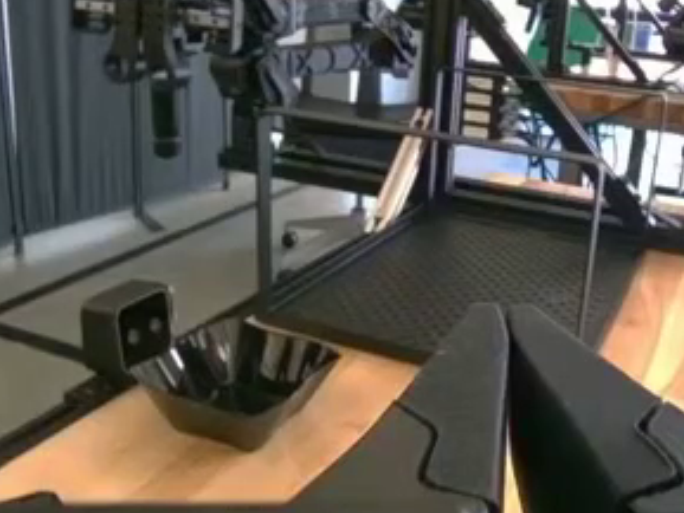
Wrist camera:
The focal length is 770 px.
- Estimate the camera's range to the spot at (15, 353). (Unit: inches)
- 84.5 inches.
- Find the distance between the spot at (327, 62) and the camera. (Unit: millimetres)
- 950 millimetres.
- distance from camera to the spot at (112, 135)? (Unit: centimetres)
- 282.5 centimetres.
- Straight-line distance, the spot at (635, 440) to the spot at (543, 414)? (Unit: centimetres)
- 1.7 centimetres.
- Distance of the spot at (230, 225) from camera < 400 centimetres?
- Yes.
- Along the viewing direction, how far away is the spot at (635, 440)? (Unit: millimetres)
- 65 millimetres.
